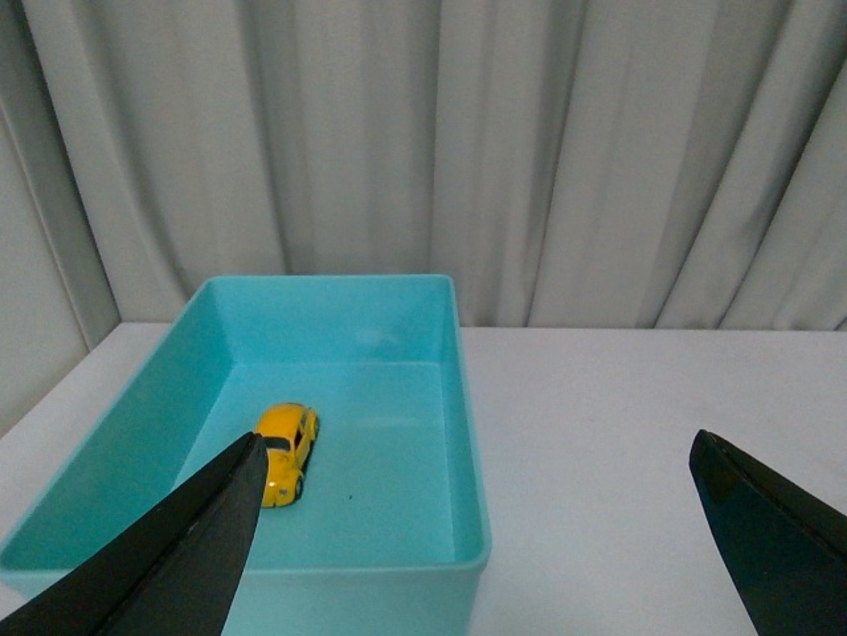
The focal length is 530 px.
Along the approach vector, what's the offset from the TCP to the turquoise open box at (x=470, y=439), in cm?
15.0 cm in the pointing direction.
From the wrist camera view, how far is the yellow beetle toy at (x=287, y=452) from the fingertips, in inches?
Distance is 12.5 in.
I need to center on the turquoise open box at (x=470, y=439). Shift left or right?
Right, no doubt.
